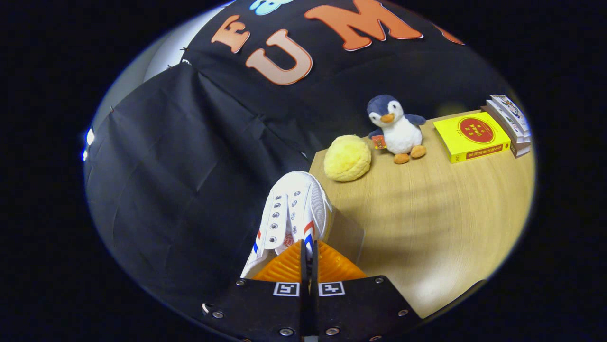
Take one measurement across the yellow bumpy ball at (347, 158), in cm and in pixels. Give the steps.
Physical span ≈ 14.3 cm
Edges: (324, 158), (371, 158)
Span in pixels = 371 − 324 = 47 px
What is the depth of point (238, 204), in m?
0.783
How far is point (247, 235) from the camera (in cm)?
77.0
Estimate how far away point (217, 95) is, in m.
0.732
